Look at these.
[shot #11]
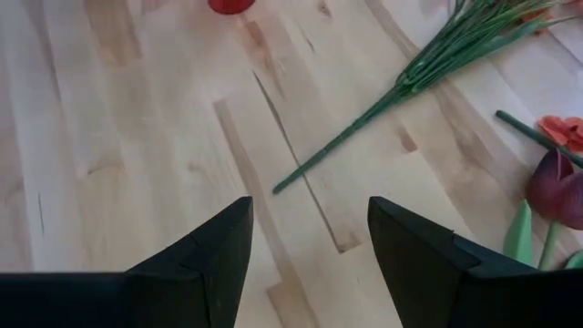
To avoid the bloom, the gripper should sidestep left.
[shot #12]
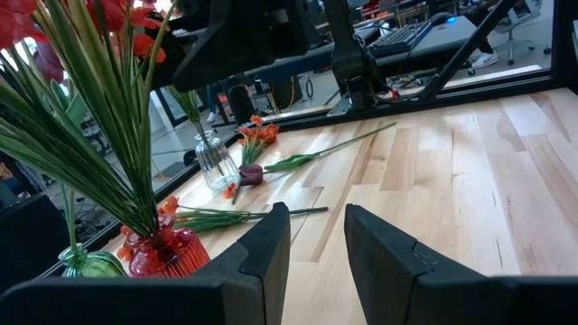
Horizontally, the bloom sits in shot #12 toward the left.
